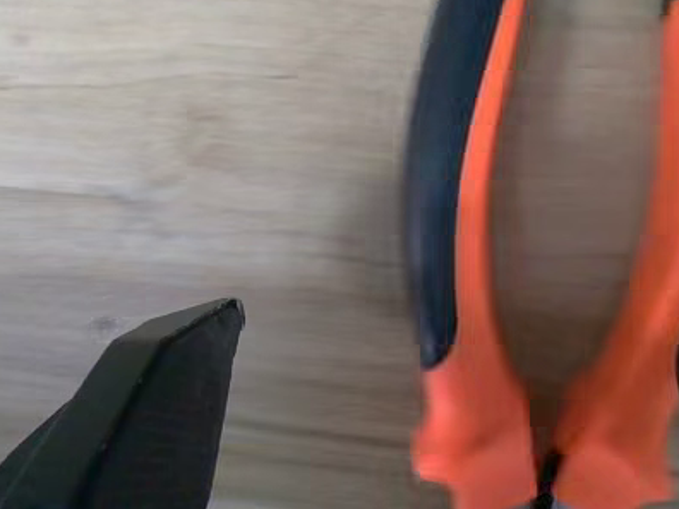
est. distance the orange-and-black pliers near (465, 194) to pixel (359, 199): 2.7 centimetres
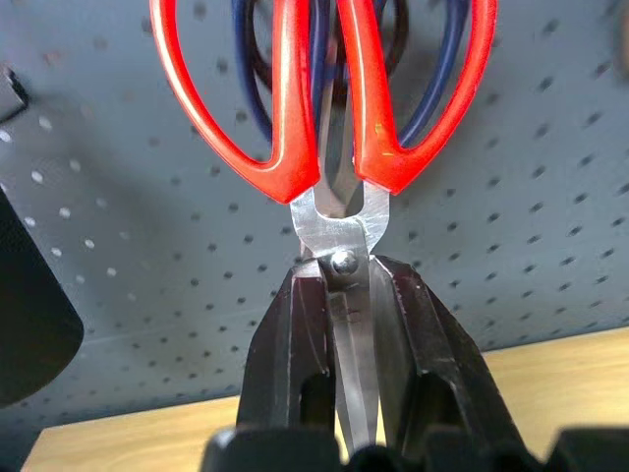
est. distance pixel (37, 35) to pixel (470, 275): 27.1 centimetres
